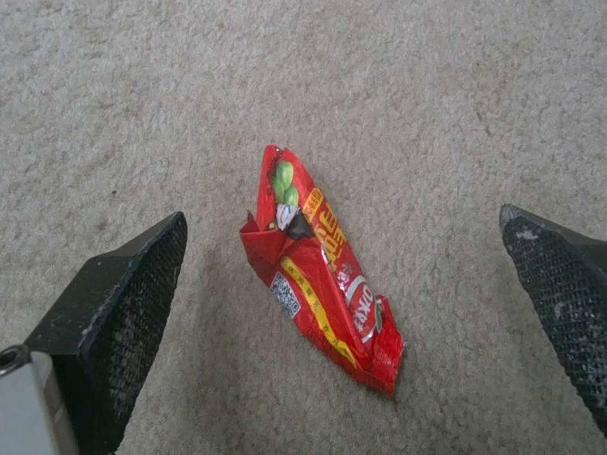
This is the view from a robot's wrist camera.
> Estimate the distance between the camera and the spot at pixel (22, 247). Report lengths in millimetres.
149 mm
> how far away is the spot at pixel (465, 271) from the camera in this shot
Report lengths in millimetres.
152 mm
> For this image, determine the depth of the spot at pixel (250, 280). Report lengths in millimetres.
148 mm
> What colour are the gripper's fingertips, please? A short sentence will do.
The gripper's fingertips are black.
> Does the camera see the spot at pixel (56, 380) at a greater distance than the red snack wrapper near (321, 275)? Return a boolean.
false
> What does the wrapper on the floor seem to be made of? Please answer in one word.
Plastic
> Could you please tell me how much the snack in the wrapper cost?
I'm afraid the photo doesn't show what the snack cost.
